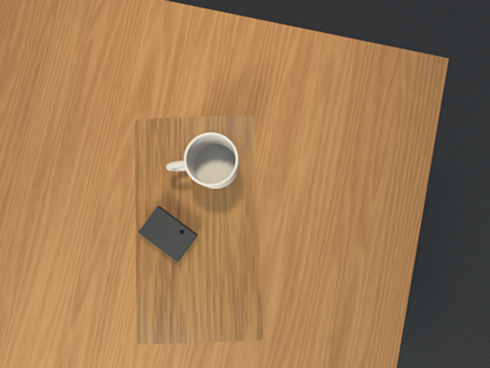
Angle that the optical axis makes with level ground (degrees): 86
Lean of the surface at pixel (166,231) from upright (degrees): 90
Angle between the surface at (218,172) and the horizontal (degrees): 0
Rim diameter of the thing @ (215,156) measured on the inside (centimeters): 7
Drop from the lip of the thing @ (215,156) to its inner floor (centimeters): 6
